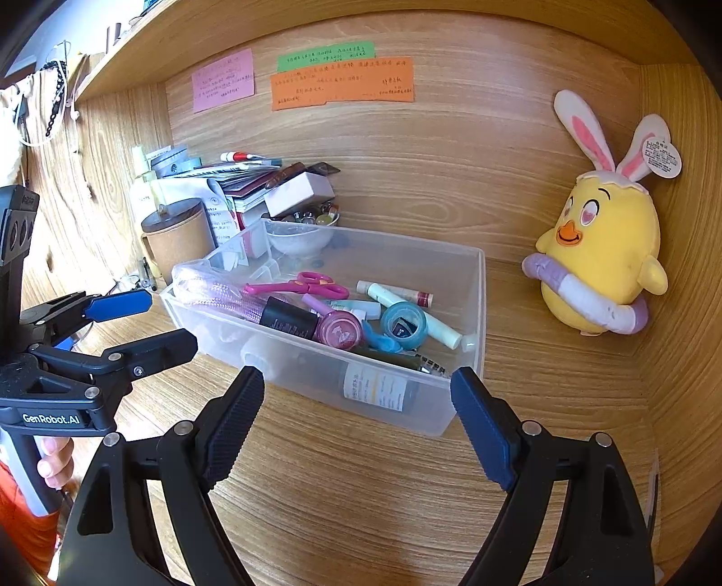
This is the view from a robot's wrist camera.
Could you estimate how far pixel column 517, row 151 is from the camera? Answer: 26.8 centimeters
Is pixel column 422, row 122 nearer to the camera than pixel column 338, row 360, or the other way round? Answer: pixel column 338, row 360
Tell me how far into the scene pixel column 555, row 212 sits, measured from the camera. Answer: 29.1 centimeters
ok so pixel column 344, row 307 and pixel column 265, row 500, which one is further away from the camera in this shot Answer: pixel column 344, row 307
